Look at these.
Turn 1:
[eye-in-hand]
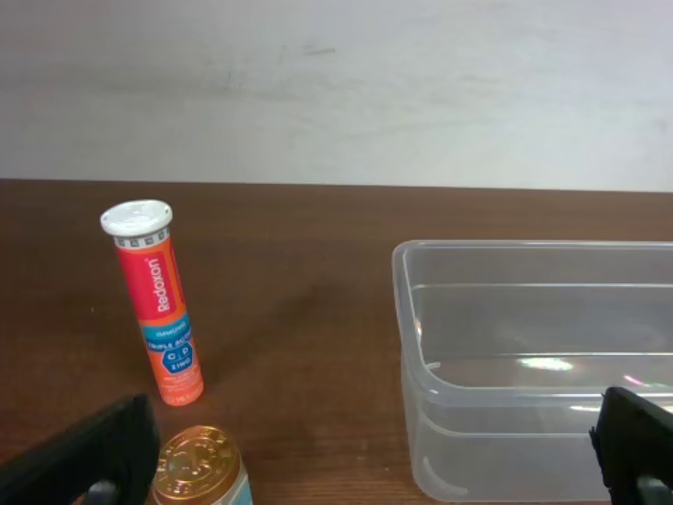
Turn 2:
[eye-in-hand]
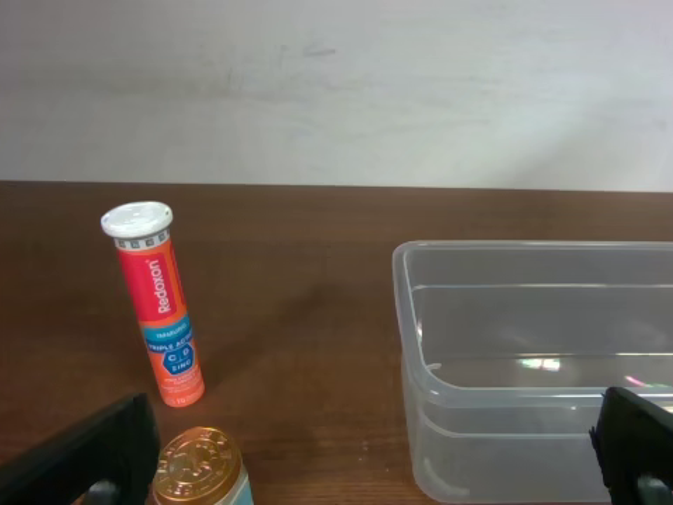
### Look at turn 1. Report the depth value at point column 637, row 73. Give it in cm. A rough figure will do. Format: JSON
{"result_cm": 54}

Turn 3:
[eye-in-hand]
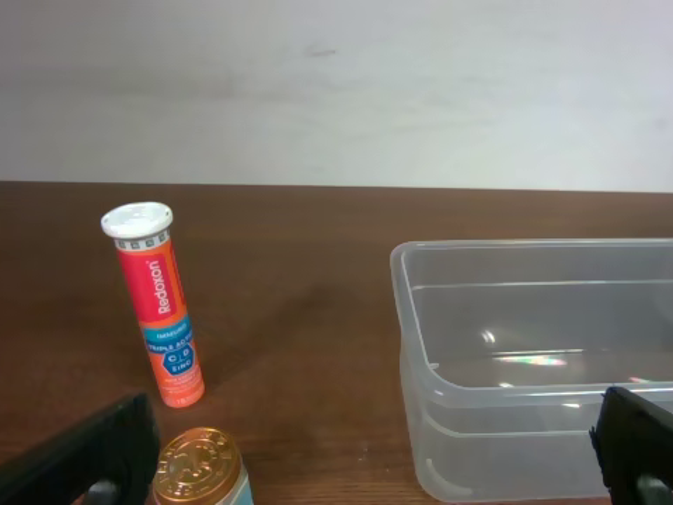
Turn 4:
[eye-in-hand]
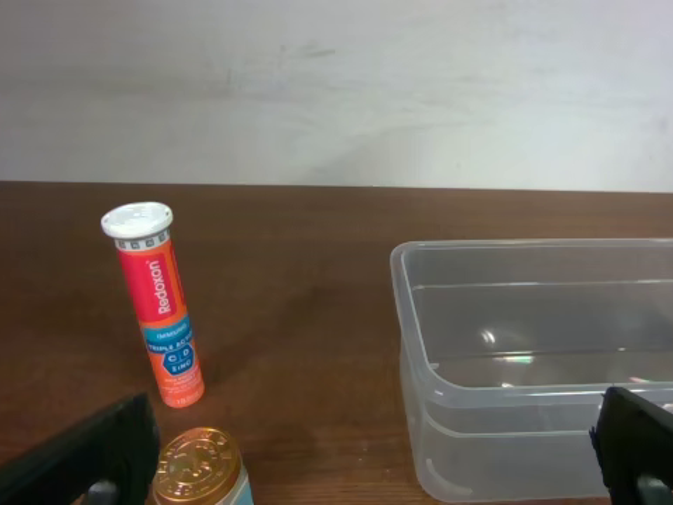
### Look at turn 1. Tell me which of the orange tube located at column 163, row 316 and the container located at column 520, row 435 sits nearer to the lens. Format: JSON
{"result": "container"}

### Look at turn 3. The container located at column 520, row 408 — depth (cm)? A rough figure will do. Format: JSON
{"result_cm": 20}

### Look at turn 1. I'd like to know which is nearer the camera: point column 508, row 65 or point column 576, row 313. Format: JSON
{"result": "point column 576, row 313"}

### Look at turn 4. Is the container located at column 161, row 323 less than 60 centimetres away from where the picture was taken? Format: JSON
{"result": true}

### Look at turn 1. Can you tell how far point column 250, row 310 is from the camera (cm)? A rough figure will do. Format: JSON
{"result_cm": 40}

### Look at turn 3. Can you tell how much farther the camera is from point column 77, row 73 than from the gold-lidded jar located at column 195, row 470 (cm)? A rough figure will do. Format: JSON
{"result_cm": 36}

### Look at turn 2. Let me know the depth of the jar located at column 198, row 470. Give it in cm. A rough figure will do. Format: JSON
{"result_cm": 22}

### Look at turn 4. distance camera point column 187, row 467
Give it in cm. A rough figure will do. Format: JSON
{"result_cm": 22}

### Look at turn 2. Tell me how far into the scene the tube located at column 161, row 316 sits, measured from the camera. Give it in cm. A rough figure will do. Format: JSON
{"result_cm": 27}

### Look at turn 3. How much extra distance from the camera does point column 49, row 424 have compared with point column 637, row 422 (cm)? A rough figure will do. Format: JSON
{"result_cm": 23}

